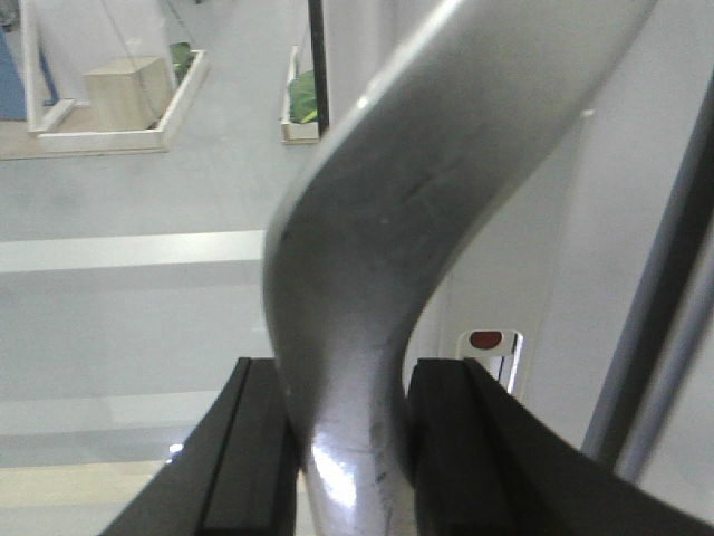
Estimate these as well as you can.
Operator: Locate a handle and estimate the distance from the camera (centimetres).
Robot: [379, 247], 6.6 centimetres
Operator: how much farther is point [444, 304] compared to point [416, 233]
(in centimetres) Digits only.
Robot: 14.1
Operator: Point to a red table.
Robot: No red table in this image.
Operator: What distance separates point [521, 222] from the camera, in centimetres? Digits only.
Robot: 18.5
